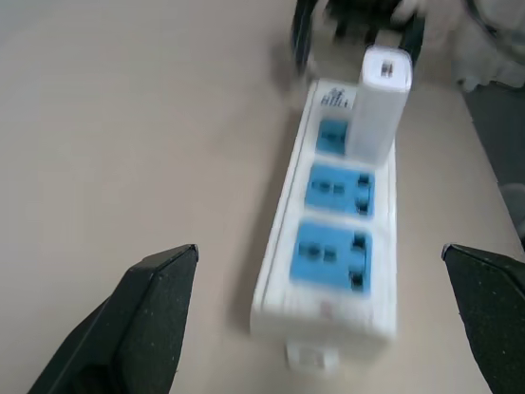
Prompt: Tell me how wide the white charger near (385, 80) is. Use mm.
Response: 22 mm

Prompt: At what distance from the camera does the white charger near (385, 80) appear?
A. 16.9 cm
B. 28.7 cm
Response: A.

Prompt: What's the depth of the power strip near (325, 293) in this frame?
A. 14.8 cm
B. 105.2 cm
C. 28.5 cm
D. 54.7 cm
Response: A.

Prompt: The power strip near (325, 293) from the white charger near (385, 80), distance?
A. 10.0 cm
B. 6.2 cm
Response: A.

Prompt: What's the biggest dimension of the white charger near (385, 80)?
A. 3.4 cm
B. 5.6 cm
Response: B.

